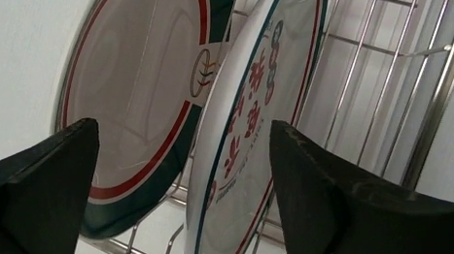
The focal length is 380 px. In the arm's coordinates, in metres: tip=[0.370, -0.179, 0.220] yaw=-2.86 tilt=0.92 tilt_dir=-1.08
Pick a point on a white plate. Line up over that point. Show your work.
White plate: at (257, 130)
Spot straight below the gripper: (253, 105)
Offset right in the image ≈ 0.015 m
Offset up in the image ≈ -0.013 m
Image right, in the arm's axes = (cos(yaw), sin(yaw)) = (cos(-2.86), sin(-2.86)) = (-0.961, -0.278)
Image up, in the arm's axes = (-sin(yaw), cos(yaw)) = (0.278, -0.961)
Move = offset right × image right + offset up × image up = 0.015 × (-0.961, -0.278) + (-0.013) × (0.278, -0.961) = (-0.018, 0.008) m
Target = tip + move = (0.370, -0.179) + (-0.018, 0.008) = (0.352, -0.171) m
Distance to move = √((-0.018)² + 0.008²) = 0.01970 m
Lined up already (within 0.02 m)? 0.01970 < 0.02, so yes
